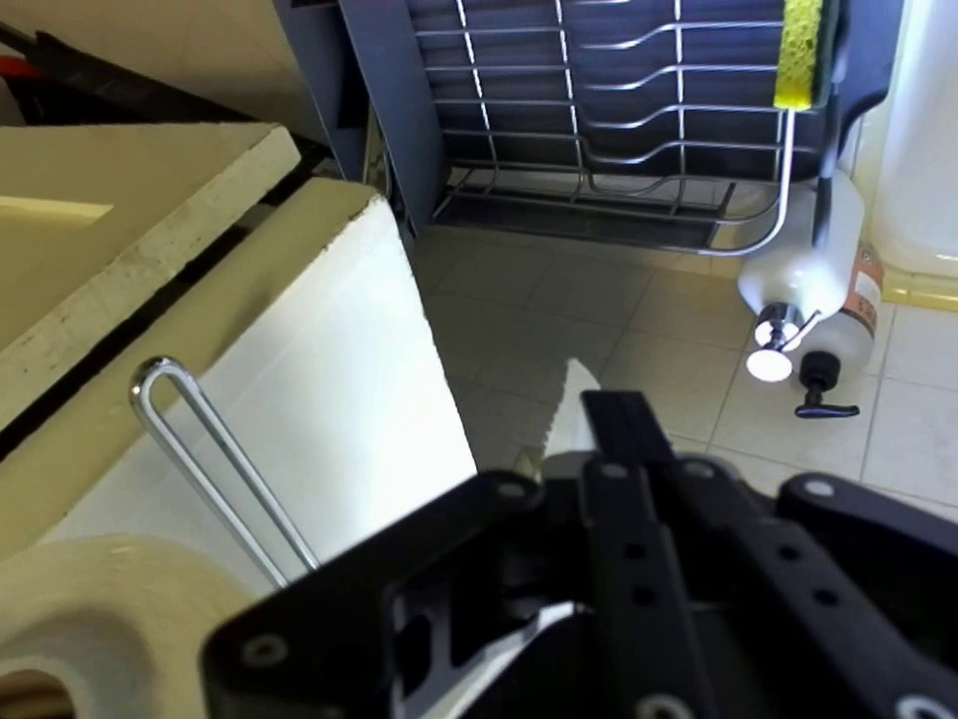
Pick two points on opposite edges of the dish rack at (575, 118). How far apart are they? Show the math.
Real size ≈ 38.0 cm
Edges: (325, 127), (847, 127)
Size in pixels = 847 - 325 = 522 px
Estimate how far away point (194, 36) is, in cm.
80.7
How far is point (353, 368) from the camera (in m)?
0.34
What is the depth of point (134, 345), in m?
0.29
